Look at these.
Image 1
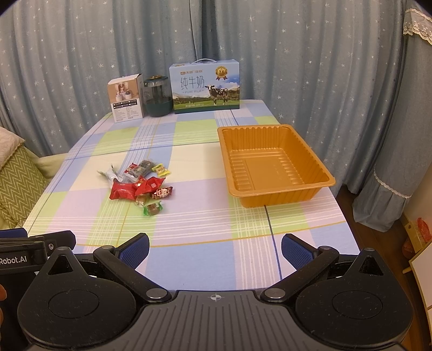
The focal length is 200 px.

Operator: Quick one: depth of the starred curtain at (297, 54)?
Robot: 78.6 cm
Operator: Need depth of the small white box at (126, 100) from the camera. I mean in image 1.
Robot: 73.0 cm
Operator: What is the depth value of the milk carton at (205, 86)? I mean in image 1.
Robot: 73.2 cm
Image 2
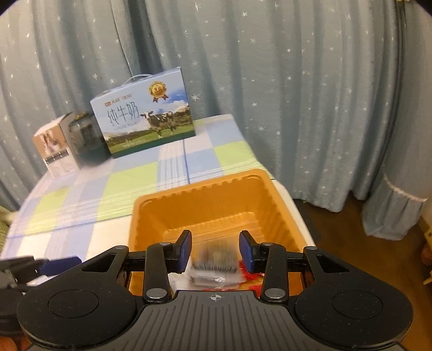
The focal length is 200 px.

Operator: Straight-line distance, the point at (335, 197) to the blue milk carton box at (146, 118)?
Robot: 112.6 cm
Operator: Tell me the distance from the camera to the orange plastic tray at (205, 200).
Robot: 31.9 cm
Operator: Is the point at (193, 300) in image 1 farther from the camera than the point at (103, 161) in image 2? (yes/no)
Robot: No
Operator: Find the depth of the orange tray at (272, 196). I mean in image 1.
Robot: 36.3 cm
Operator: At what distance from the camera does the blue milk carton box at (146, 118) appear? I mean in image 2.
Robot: 52.5 cm
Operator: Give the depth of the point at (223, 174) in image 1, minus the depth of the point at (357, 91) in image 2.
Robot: -19.4 cm
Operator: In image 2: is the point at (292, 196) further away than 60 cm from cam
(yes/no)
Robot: Yes
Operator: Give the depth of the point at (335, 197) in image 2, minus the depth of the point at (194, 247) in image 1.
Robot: 75.5 cm
